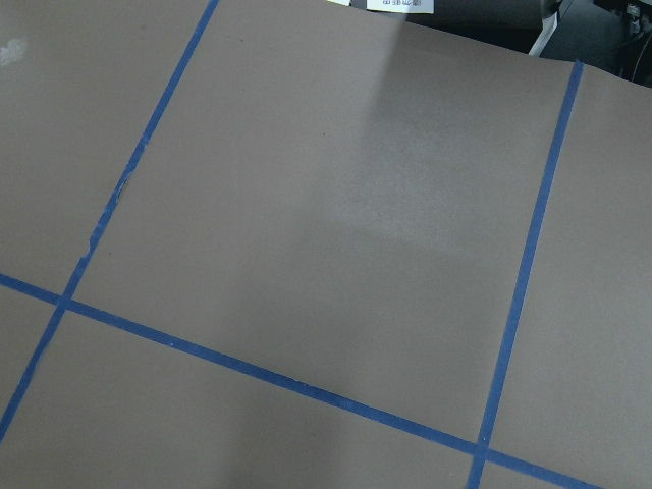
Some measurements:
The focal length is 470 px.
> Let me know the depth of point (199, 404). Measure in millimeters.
417 mm.
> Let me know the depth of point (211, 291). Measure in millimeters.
444 mm.
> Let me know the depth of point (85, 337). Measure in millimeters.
434 mm.
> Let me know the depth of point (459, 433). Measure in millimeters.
408 mm.
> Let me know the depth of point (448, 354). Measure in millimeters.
425 mm.
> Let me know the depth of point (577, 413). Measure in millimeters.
410 mm.
